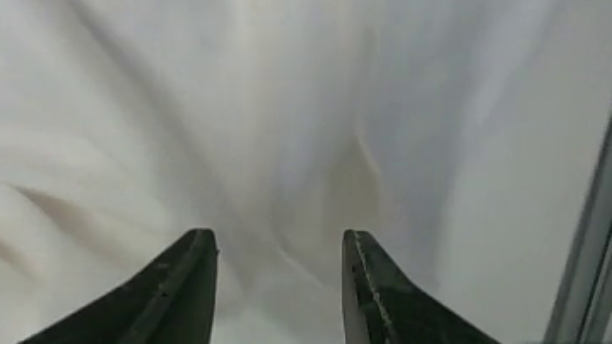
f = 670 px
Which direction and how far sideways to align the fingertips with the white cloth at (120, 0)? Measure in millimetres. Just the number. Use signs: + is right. -56
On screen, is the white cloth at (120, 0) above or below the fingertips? above
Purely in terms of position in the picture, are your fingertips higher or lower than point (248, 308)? higher
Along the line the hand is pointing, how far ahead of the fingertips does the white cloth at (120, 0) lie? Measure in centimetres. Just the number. 10.6
